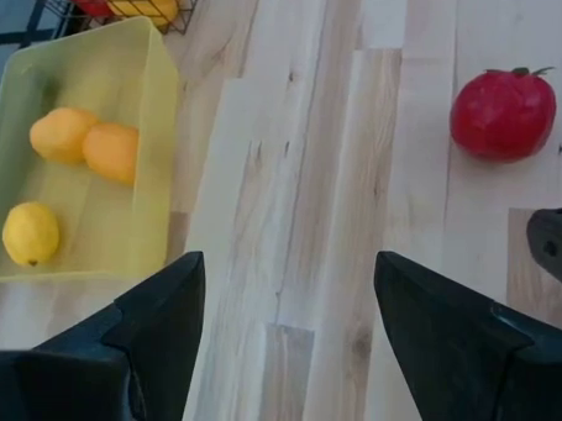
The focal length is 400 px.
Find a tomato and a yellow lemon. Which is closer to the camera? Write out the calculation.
Tomato: at (503, 112), depth ≈ 26.1 cm
Yellow lemon: at (31, 230), depth ≈ 39.1 cm
Compare the depths: 26.1 < 39.1
Closer to the camera: tomato
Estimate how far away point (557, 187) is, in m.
0.292
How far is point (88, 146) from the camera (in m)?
0.381
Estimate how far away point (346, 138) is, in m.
0.357
